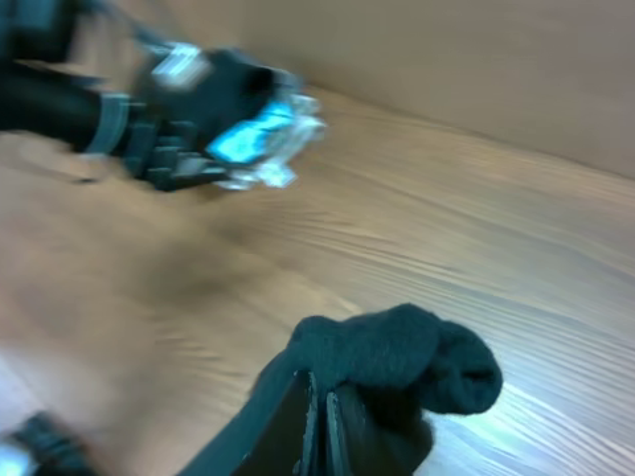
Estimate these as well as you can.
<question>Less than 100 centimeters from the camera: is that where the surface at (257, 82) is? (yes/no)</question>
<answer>Yes.</answer>
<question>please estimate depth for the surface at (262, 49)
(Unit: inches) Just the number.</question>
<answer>34.2</answer>
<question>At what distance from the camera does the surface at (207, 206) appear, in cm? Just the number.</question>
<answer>78.1</answer>
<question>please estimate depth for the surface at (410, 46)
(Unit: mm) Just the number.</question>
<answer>657</answer>
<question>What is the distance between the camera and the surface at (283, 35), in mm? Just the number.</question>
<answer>791</answer>
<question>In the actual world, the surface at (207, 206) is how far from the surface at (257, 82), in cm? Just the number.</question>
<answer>23.6</answer>
